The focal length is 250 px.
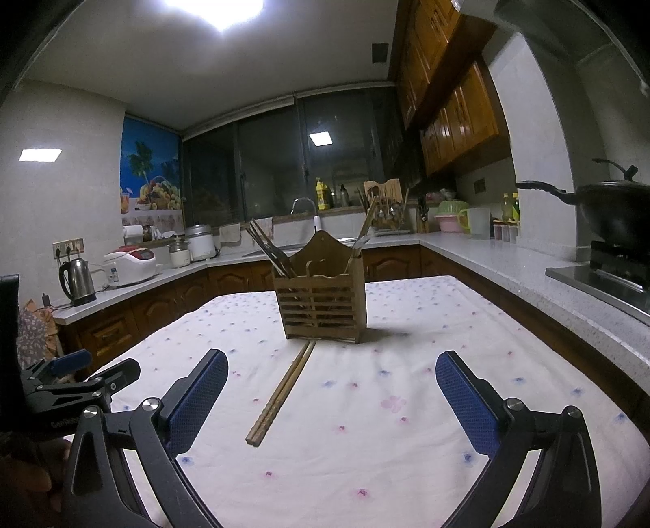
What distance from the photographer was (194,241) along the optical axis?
5.767ft

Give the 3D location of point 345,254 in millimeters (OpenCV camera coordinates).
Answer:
(27, -43, 433)

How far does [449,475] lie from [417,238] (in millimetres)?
1413

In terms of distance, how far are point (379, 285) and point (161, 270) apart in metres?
1.64

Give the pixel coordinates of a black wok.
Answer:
(609,211)

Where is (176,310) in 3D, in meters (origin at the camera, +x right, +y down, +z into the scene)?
(-0.897, 0.179, 1.263)

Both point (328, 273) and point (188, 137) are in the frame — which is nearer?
point (328, 273)

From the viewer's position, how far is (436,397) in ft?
0.76

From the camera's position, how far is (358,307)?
1.300ft

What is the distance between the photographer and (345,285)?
1.245 feet

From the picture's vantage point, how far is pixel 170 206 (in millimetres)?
2000

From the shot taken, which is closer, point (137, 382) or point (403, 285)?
point (137, 382)

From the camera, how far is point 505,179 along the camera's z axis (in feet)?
3.56

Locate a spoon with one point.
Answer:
[360, 244]

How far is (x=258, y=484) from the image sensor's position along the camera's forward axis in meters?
0.15

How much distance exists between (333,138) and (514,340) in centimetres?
216.0

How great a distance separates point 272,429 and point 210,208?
8.132 ft

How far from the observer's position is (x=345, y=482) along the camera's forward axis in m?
0.15
